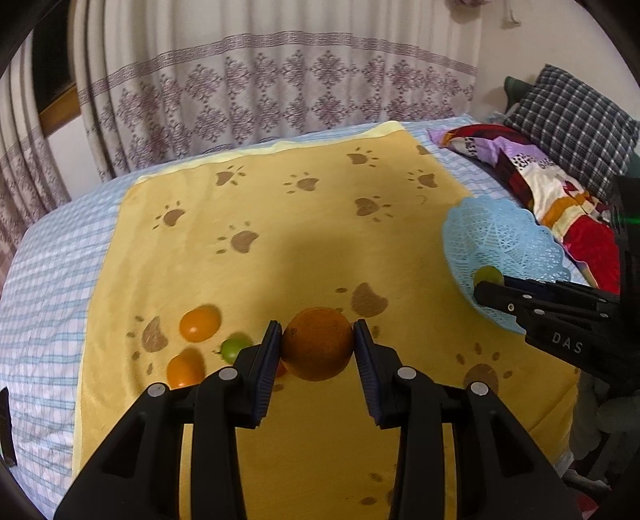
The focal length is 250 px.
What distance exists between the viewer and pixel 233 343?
0.22 m

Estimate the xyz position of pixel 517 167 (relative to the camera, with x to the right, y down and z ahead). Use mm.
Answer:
(428, -207, 368)

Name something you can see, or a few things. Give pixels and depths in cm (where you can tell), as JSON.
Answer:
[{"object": "blue checked bedsheet", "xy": [48, 288]}, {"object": "yellow paw-print towel", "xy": [304, 240], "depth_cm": 33.0}, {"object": "colourful folded quilt", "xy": [532, 176]}, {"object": "plaid pillow", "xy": [572, 124]}]

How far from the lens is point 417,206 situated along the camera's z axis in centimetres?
37.1

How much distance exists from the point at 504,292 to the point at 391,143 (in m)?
0.46

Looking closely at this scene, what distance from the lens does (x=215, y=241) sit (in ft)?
1.07

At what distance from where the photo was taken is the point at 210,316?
236 millimetres

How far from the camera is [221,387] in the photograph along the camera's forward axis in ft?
0.22

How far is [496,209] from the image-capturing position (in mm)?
297

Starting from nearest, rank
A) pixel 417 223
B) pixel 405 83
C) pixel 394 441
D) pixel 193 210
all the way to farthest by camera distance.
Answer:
pixel 394 441 → pixel 417 223 → pixel 193 210 → pixel 405 83

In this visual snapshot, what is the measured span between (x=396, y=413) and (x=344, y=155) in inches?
19.50

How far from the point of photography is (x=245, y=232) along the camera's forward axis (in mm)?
340

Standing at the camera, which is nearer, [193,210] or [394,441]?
[394,441]

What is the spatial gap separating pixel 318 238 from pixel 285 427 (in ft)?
0.77

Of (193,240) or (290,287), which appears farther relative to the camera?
(193,240)

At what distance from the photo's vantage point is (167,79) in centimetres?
45.6

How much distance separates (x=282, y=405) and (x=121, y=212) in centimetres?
46.1

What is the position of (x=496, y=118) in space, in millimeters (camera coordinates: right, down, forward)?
(673, -549, 620)
